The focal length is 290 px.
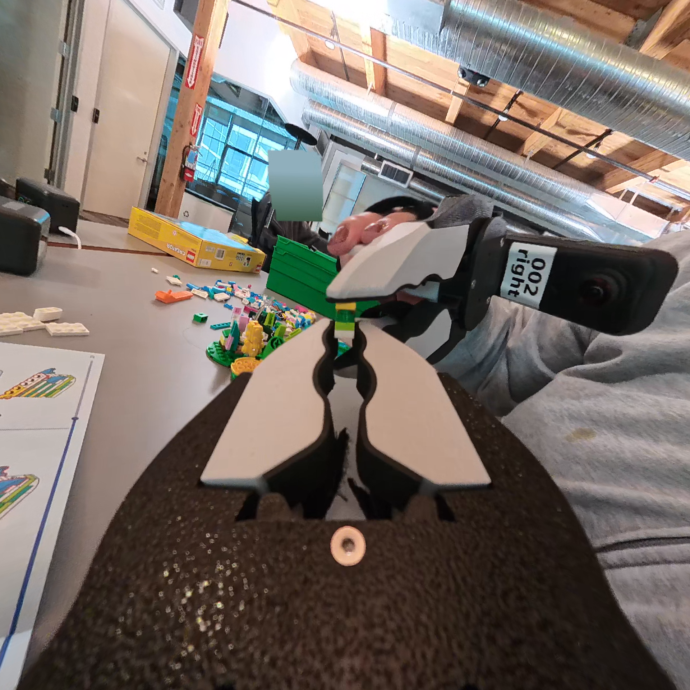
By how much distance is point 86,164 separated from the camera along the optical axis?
140.18 inches

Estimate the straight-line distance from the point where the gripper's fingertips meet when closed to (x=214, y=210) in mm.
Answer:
4917

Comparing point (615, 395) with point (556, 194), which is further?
point (556, 194)

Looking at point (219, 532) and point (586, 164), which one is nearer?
point (219, 532)

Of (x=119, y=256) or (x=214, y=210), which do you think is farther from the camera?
(x=214, y=210)

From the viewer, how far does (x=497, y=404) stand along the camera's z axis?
0.360 m

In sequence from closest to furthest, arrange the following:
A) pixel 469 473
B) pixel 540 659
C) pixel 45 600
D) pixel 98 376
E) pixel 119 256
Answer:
pixel 540 659 → pixel 469 473 → pixel 45 600 → pixel 98 376 → pixel 119 256

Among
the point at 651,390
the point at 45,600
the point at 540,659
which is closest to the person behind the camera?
the point at 540,659

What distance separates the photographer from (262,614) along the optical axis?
0.138 ft

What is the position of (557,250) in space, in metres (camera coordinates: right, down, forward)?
(0.125, -0.056, 0.171)

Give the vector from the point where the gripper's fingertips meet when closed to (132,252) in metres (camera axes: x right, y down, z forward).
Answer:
(-0.397, -0.162, 0.396)

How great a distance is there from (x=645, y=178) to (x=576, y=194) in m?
0.719

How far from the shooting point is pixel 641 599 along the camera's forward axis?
0.403 feet

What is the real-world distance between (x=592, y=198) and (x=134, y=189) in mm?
6587

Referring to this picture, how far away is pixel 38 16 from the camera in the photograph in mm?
2943

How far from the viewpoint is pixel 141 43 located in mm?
3565

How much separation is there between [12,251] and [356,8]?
3327mm

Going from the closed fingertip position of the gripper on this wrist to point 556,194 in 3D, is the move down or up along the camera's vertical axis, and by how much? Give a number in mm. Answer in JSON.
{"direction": "up", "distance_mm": 2174}

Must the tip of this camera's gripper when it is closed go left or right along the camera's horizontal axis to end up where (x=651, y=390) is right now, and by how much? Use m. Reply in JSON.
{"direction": "right", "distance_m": 0.203}

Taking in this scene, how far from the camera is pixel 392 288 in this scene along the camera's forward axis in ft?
0.392

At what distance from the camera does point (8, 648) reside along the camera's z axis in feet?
0.282

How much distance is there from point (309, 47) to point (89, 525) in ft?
20.594

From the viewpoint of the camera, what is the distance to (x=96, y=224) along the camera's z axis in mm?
609

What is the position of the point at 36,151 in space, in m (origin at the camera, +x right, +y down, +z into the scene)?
(-3.507, -2.201, 3.287)

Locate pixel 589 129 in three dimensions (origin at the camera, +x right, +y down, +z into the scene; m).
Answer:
(2.975, -2.622, 3.517)

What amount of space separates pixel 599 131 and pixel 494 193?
4.868 ft

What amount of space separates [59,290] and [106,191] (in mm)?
5108
